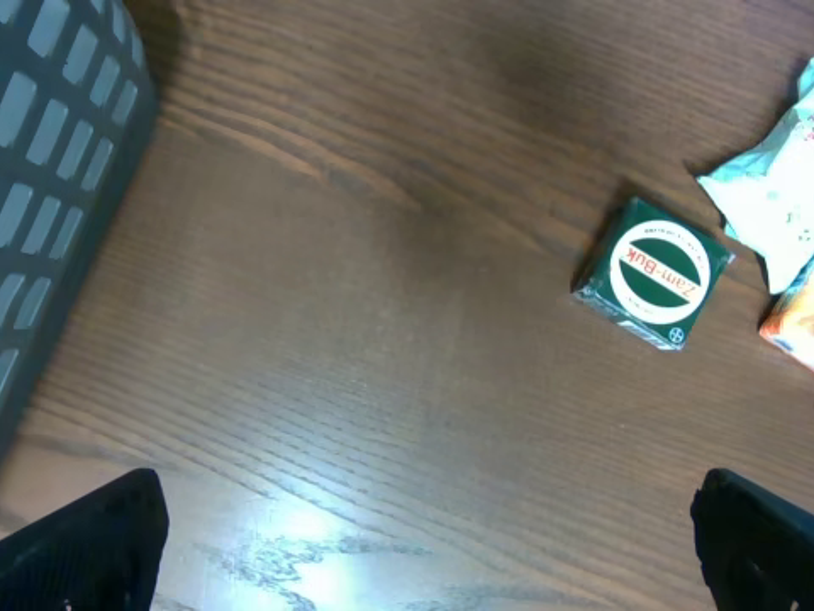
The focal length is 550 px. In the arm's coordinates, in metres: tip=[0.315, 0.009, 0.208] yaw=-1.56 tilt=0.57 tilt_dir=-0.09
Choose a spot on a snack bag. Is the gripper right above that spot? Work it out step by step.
Snack bag: at (784, 192)
Where the gripper would land: (398, 407)
Offset right in the image ≈ 0.210 m
Offset up in the image ≈ 0.121 m
Image right, in the arm's axes = (cos(yaw), sin(yaw)) = (cos(-1.56), sin(-1.56)) = (0.011, -1.000)
Image up, in the arm's axes = (-sin(yaw), cos(yaw)) = (1.000, 0.011)
Move = offset right * image right + offset up * image up = 0.210 * (0.011, -1.000) + 0.121 * (1.000, 0.011) = (0.123, -0.209) m
Target = tip + move = (0.315, 0.009) + (0.123, -0.209) = (0.438, -0.200) m
Length of the move = sqrt(0.123^2 + (-0.209)^2) = 0.243 m
Lined up (within 0.02 m)? 0.243 >= 0.02, so no
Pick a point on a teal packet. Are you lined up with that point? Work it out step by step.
Teal packet: at (648, 282)
Where the gripper would land: (398, 407)
Offset right in the image ≈ 0.133 m
Offset up in the image ≈ 0.070 m
Image right, in the arm's axes = (cos(yaw), sin(yaw)) = (cos(-1.56), sin(-1.56)) = (0.011, -1.000)
Image up, in the arm's axes = (-sin(yaw), cos(yaw)) = (1.000, 0.011)
Move = offset right * image right + offset up * image up = 0.133 * (0.011, -1.000) + 0.070 * (1.000, 0.011) = (0.071, -0.132) m
Target = tip + move = (0.315, 0.009) + (0.071, -0.132) = (0.386, -0.123) m
Length of the move = sqrt(0.071^2 + (-0.132)^2) = 0.150 m
Lined up (within 0.02 m)? 0.150 >= 0.02, so no
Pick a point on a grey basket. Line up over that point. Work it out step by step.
Grey basket: at (19, 99)
Where the gripper would land: (398, 407)
Offset right in the image ≈ -0.140 m
Offset up in the image ≈ 0.118 m
Image right, in the arm's axes = (cos(yaw), sin(yaw)) = (cos(-1.56), sin(-1.56)) = (0.011, -1.000)
Image up, in the arm's axes = (-sin(yaw), cos(yaw)) = (1.000, 0.011)
Move = offset right * image right + offset up * image up = -0.140 * (0.011, -1.000) + 0.118 * (1.000, 0.011) = (0.116, 0.141) m
Target = tip + move = (0.315, 0.009) + (0.116, 0.141) = (0.431, 0.150) m
Length of the move = sqrt(0.116^2 + 0.141^2) = 0.183 m
Lined up before moving (within 0.02 m)? 0.183 >= 0.02, so no
